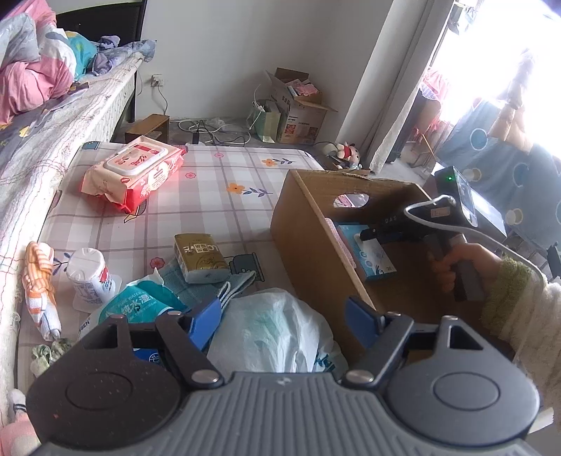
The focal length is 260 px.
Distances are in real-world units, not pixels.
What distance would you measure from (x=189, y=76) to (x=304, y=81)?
879 millimetres

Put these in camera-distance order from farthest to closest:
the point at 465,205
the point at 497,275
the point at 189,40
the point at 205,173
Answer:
the point at 189,40, the point at 205,173, the point at 465,205, the point at 497,275

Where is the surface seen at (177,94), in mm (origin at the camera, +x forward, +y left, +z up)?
(1559, 760, 1037)

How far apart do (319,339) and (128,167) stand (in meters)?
0.38

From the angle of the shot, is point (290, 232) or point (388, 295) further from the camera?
point (388, 295)

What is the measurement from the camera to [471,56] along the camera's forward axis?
5.287ft

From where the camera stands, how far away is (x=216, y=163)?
538mm

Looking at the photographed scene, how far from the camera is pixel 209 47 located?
4.550ft

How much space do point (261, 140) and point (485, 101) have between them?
208.6 cm

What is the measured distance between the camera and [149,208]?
395mm

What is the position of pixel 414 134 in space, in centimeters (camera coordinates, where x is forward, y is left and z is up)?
(220.5, -130.4, 103.4)

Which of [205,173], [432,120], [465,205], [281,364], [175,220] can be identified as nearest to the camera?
[281,364]

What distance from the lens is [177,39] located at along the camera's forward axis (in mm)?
1254

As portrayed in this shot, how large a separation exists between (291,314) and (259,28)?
6.343 ft

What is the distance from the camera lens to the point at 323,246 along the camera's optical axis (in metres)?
0.29

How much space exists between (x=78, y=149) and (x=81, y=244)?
29.3 centimetres

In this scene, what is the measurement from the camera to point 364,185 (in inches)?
17.18

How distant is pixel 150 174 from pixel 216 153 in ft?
0.70

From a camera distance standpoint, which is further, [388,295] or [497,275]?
[388,295]

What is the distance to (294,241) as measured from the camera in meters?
0.36

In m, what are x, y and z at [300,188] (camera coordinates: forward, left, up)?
(0.335, -0.022, 0.065)

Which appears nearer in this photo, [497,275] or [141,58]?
[497,275]

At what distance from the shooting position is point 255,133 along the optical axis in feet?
5.69
